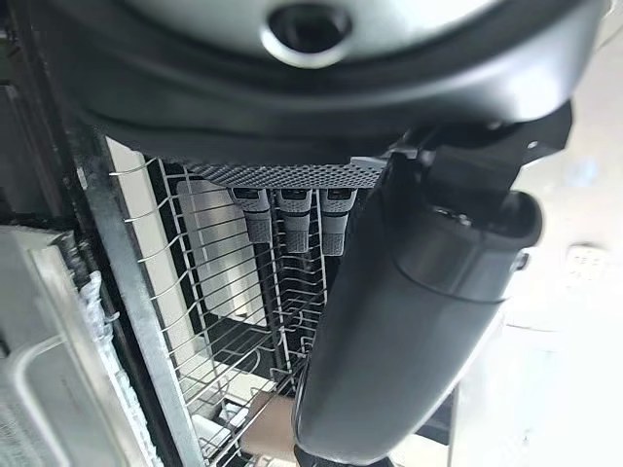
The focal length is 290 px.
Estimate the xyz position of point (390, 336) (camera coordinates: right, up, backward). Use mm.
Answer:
(15, -20, -66)

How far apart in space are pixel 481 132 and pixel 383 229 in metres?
0.026

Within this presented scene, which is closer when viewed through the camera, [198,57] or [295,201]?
[198,57]

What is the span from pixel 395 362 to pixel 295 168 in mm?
65

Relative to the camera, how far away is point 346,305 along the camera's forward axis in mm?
69

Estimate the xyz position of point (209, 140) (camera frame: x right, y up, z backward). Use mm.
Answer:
(-23, 21, -59)

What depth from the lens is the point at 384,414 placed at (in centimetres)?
7.9

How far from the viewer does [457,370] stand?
0.225ft

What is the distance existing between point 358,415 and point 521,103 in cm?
8.1

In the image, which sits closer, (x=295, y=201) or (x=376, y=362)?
(x=376, y=362)

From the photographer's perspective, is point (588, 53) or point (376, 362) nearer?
point (588, 53)

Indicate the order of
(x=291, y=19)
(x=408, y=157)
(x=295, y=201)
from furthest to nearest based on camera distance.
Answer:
(x=295, y=201), (x=408, y=157), (x=291, y=19)

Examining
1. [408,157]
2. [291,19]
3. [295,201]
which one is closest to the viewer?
[291,19]

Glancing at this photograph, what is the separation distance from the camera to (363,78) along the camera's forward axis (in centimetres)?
4.7

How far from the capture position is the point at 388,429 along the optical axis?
0.269 feet

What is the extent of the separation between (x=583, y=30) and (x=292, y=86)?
4.2 cm

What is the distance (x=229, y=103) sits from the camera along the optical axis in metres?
0.051

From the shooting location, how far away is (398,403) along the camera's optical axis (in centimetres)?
7.6

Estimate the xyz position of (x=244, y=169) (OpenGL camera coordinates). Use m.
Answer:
(-0.026, 0.025, -0.096)

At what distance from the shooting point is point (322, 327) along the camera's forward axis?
0.077 m

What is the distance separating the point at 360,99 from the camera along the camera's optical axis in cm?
5.0
